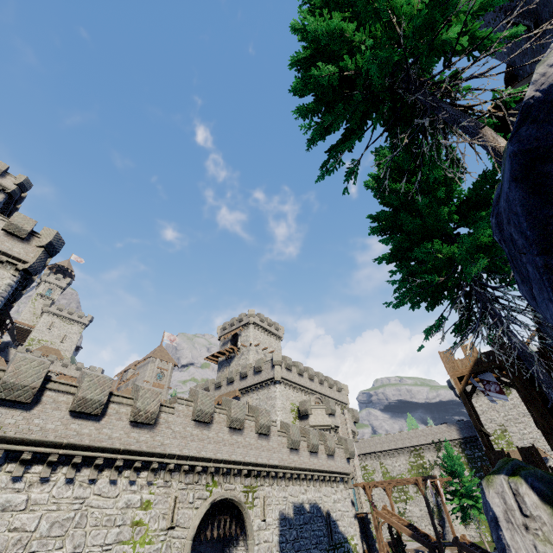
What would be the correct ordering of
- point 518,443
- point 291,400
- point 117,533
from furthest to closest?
point 518,443, point 291,400, point 117,533

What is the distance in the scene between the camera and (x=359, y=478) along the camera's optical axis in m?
37.0

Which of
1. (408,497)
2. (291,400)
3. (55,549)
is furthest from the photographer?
(408,497)

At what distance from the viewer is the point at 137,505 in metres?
14.2

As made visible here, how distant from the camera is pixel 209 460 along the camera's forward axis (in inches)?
698

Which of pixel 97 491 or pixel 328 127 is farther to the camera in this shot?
pixel 97 491

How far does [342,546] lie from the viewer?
24.1 meters

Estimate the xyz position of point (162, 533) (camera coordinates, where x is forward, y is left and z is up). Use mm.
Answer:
(14453, 5939, -13437)

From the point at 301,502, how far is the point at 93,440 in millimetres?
17696

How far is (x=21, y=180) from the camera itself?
3403cm

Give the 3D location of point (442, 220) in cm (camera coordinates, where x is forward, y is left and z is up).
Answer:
(839, -505, 169)

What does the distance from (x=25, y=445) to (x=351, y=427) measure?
39.9 meters

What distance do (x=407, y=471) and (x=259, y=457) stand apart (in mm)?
48078

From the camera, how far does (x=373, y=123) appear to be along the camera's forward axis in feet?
22.4

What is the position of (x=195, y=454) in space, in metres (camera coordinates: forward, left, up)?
(17.11, 5.00, -11.04)

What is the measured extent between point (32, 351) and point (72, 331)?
34.1 ft

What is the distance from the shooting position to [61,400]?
43.8ft

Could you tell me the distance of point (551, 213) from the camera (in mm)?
2506

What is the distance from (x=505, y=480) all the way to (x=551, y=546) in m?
1.15

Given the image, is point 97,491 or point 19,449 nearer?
point 19,449

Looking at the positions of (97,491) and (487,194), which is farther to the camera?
(97,491)

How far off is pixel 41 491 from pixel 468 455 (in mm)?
61401

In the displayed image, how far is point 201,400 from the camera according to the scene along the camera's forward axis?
18609mm
